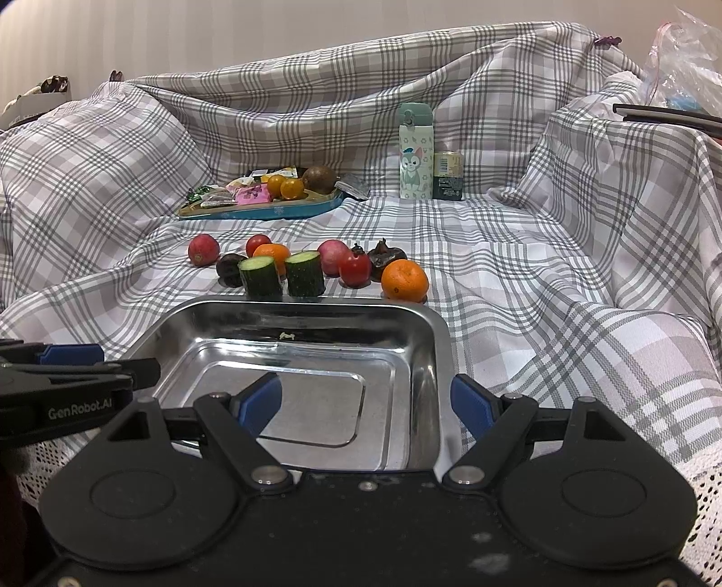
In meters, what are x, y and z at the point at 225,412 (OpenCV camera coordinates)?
(-0.037, 0.029, 0.078)

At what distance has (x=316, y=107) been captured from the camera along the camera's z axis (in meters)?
0.61

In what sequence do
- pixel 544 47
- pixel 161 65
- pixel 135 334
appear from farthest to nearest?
pixel 161 65 → pixel 544 47 → pixel 135 334

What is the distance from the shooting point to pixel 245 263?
0.991ft

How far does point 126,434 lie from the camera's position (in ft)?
0.21

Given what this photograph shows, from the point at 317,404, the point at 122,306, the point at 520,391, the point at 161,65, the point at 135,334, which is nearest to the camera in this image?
the point at 520,391

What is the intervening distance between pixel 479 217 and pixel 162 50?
32.71 inches

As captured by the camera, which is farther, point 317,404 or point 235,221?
point 235,221

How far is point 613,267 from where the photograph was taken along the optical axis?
0.27 m

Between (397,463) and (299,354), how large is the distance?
12.9 cm

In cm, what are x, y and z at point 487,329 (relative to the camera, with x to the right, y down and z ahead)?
(9.5, 2.5, 26.2)

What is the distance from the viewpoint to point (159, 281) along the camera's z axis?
35.5 cm

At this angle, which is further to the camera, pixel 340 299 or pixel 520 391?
pixel 340 299

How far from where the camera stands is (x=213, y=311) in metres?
0.29

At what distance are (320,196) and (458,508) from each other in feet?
1.71

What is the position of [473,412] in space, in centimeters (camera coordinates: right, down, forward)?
(3.6, 3.9, 10.9)

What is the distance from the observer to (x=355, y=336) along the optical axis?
0.28 m

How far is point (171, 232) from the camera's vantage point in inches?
19.39

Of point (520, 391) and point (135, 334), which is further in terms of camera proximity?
point (135, 334)

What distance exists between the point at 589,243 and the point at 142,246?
0.60 meters

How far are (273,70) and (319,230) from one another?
1.275 feet

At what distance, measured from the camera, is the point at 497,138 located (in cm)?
55.3

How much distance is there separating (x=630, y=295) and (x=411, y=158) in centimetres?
44.4
